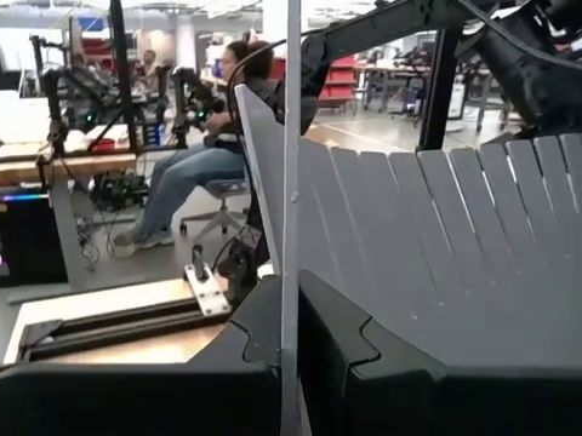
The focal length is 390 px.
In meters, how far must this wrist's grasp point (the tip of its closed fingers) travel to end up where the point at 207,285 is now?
0.69

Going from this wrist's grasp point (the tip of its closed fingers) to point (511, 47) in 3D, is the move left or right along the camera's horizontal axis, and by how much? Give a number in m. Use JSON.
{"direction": "right", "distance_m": 0.219}

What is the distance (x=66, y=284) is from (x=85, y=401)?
2.55 metres

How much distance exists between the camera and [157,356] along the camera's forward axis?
1.989 ft

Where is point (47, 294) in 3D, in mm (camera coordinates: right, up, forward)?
(-1369, -434, 2078)

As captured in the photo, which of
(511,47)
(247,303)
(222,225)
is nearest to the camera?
(247,303)

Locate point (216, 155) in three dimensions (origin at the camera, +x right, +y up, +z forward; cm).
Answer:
(-46.7, 38.6, 240.6)

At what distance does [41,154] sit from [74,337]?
1.54 meters

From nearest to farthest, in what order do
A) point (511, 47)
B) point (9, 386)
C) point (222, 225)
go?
point (9, 386)
point (511, 47)
point (222, 225)

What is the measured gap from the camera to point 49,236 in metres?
2.08

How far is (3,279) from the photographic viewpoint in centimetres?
214.7

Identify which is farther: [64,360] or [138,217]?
[138,217]

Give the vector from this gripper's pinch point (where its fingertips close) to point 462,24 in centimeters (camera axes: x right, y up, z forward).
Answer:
(18.4, 22.9, 33.1)

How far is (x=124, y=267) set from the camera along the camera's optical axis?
2.41 meters

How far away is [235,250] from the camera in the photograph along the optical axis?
2.282 feet

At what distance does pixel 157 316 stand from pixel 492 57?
0.63 meters

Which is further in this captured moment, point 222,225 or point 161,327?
point 222,225

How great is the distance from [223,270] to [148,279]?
5.675 ft

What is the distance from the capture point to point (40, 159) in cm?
174.8

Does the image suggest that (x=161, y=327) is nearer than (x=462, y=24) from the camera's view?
No

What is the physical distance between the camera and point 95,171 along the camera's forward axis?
181.6 centimetres

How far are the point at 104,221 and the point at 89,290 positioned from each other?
92.3 centimetres

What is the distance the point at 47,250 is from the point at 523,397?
251.4 cm

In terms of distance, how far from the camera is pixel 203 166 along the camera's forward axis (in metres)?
2.39

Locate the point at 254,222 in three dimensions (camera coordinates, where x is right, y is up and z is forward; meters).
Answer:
(-0.065, -0.007, 0.672)

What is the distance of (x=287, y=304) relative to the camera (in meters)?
0.08

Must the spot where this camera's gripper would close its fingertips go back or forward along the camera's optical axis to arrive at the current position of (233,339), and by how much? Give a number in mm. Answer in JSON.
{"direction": "back", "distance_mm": 44}
